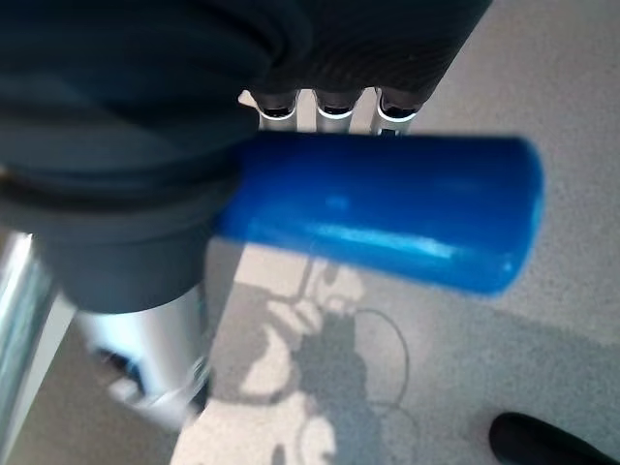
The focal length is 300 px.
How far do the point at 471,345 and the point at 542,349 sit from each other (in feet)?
0.33

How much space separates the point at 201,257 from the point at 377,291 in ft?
1.49

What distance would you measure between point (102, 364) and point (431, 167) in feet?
0.42

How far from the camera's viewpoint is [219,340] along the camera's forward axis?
51.1cm

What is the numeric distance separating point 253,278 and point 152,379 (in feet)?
1.38

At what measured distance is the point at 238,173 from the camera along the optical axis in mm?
70

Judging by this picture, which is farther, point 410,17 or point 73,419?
point 73,419

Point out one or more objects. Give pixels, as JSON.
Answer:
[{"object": "blue handle", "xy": [388, 208]}]

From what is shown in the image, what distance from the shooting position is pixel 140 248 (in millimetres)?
70

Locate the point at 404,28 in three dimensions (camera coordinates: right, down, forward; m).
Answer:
(0.023, -0.045, 0.064)

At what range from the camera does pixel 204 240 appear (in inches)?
3.35

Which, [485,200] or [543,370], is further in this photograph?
[543,370]

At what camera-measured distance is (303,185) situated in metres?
0.09

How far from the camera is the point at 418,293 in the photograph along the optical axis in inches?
19.68

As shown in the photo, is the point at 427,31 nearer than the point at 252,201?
Yes

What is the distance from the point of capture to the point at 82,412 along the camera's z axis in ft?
1.65

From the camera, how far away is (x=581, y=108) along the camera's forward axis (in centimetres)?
55.8

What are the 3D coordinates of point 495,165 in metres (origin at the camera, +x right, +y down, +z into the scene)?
(0.051, -0.021, 0.079)
